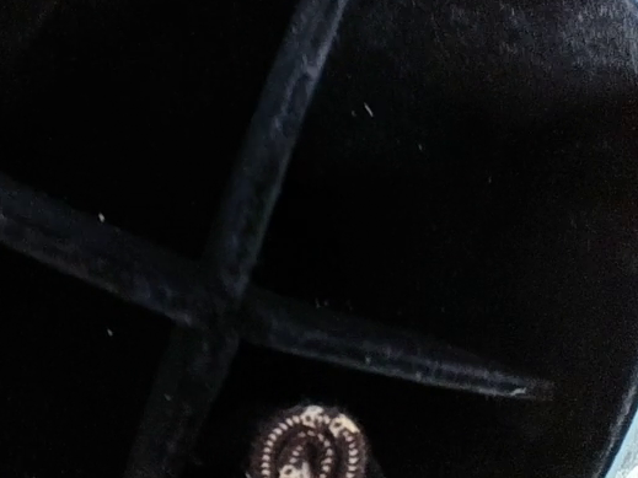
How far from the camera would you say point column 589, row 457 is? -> Close to 6.7 centimeters.
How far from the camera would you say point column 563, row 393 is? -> Close to 8.0 centimeters.
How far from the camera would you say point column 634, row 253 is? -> Close to 7.6 centimeters.
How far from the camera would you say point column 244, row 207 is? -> Close to 5.8 centimeters.
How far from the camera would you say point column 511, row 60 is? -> Close to 9.8 centimeters.
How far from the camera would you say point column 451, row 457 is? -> Close to 10.1 centimeters.
